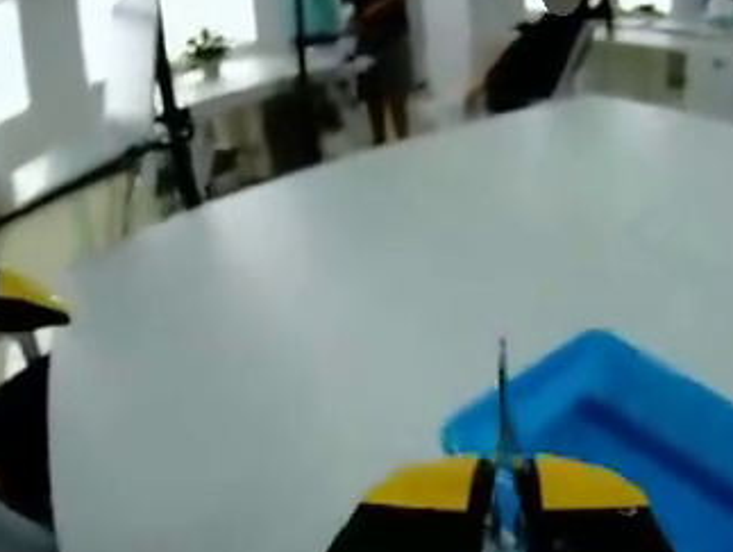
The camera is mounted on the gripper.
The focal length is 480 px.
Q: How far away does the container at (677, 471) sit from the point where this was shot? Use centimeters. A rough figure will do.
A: 22cm
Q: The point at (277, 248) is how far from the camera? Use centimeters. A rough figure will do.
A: 56cm
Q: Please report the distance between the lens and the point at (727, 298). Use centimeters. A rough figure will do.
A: 34cm
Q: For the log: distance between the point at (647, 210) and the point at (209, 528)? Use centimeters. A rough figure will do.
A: 55cm
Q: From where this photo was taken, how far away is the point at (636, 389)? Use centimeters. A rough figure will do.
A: 25cm
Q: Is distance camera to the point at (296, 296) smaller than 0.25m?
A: No
